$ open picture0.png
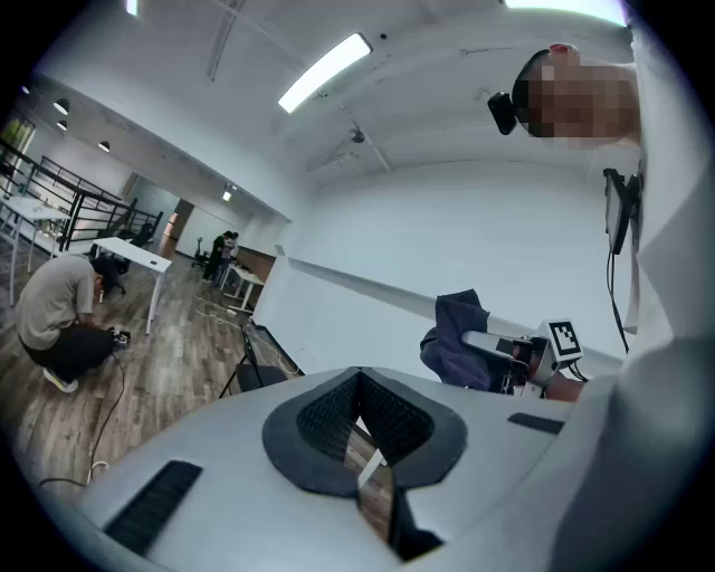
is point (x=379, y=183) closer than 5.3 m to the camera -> Yes
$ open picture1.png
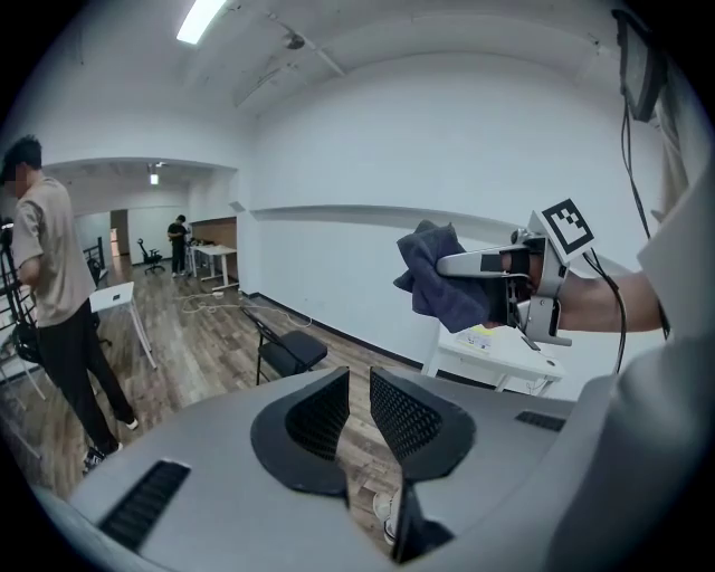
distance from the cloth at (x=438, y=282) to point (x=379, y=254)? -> 1.40 m
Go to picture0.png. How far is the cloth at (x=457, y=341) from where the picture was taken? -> 0.23 m
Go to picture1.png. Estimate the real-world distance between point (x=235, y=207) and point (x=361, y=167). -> 2.35 m
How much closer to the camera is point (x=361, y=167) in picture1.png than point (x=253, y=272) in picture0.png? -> 2.92 m
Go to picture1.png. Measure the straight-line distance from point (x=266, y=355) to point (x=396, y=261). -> 1.30 m
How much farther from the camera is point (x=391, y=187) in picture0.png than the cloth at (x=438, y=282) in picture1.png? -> 1.83 m
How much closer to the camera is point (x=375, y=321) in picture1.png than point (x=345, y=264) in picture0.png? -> 0.29 m
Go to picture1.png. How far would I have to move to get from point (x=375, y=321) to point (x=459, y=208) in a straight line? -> 1.28 m
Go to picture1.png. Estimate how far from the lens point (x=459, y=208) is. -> 1.04 m
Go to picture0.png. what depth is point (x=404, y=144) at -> 1.68 m
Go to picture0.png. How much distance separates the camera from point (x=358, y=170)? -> 2.44 m
